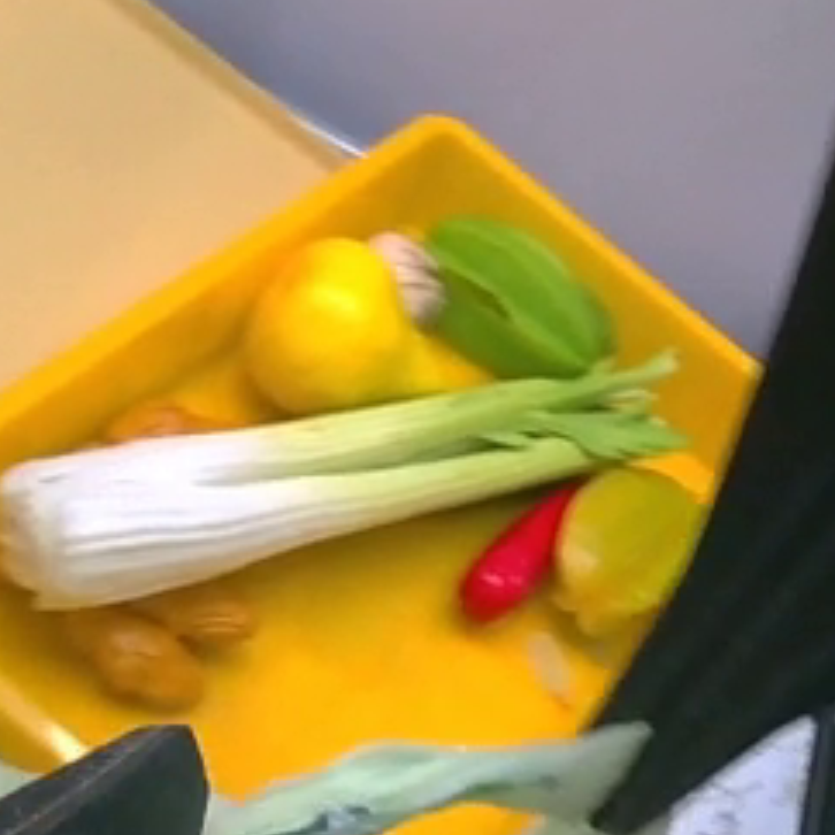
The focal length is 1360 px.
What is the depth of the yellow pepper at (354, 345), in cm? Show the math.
Physical span ≈ 6.6 cm
Edge pixels: (281, 410), (403, 303)
Span in pixels = √((403 - 281)² + (410 - 303)²) = 162 px
Distance = focal length × physical span / span in pixels = 1360 × 6.6 / 162 = 55.4 cm
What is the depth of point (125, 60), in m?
0.648
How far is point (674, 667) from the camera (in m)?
0.167
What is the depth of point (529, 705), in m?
0.559
